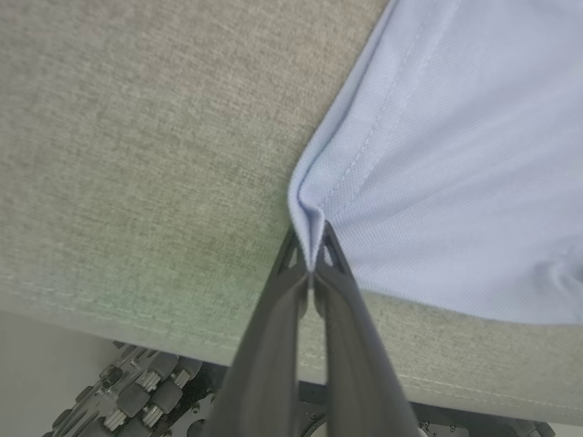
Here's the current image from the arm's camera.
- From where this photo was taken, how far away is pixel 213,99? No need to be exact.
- 92 millimetres
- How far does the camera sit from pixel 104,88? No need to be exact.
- 86 millimetres
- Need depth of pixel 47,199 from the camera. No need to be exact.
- 88 millimetres
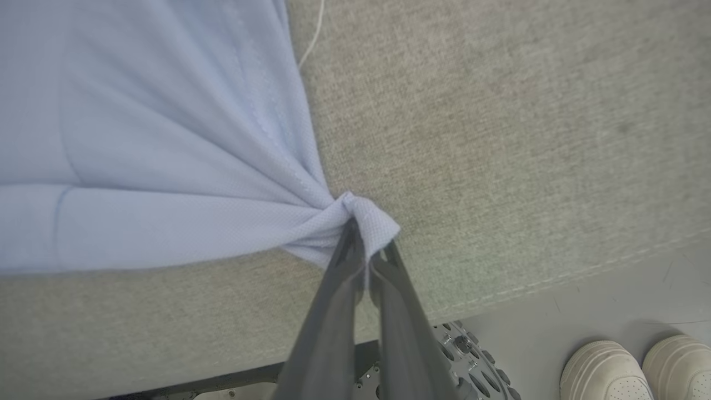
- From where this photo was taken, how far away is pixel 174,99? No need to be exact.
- 89 millimetres
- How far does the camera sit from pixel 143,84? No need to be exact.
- 88 millimetres
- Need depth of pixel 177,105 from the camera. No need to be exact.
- 90 millimetres
